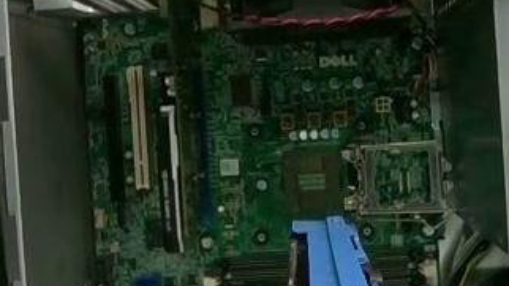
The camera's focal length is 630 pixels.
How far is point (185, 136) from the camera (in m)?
0.385
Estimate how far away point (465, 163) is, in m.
0.375
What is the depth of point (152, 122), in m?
0.435
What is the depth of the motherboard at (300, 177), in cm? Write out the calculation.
Physical span: about 24.5 cm
Endpoints: (92, 189), (441, 170)
Apparent span = sqrt((441 - 92)^2 + (189 - 170)^2) = 350 px
Distance from the camera = focal length * physical span / apparent span = 630 * 24.5 / 350 = 44.1 cm
